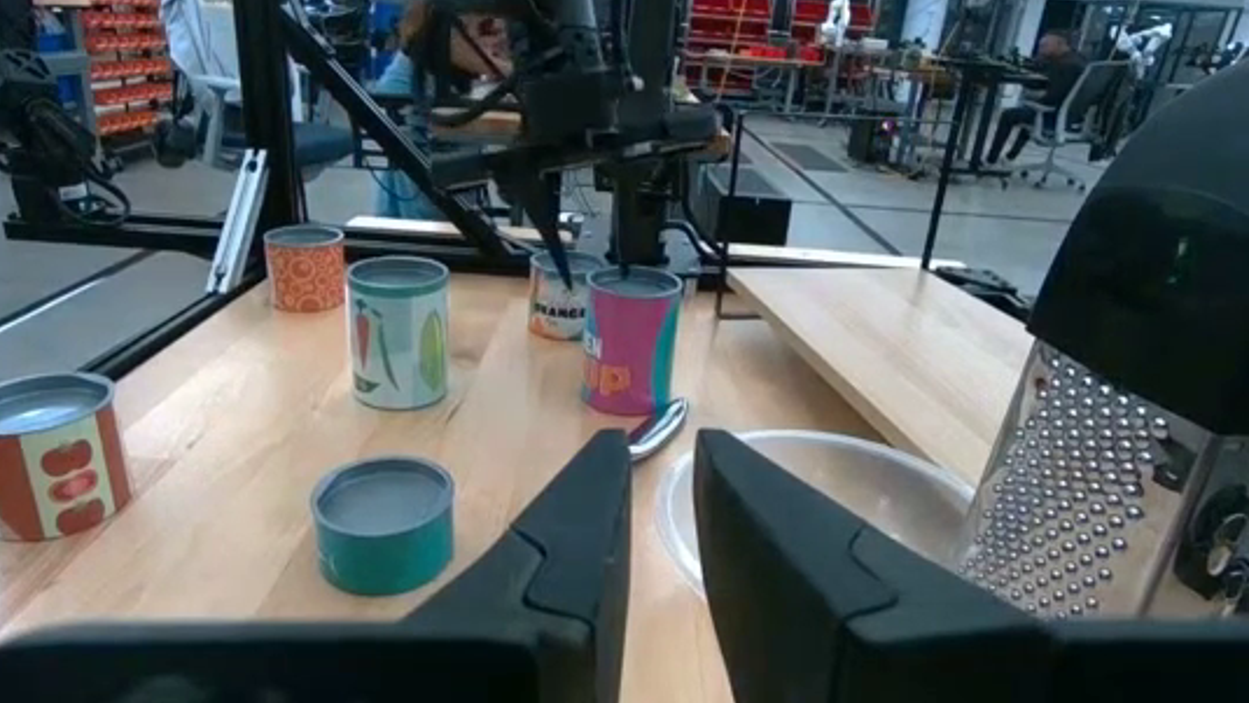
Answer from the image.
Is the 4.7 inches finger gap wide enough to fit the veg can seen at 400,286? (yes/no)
yes
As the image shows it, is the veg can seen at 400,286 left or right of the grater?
left
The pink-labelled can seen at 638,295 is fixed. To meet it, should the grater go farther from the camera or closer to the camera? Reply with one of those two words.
farther
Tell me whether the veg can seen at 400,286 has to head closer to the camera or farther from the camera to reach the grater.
closer
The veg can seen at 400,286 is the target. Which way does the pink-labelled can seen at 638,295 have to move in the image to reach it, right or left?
left
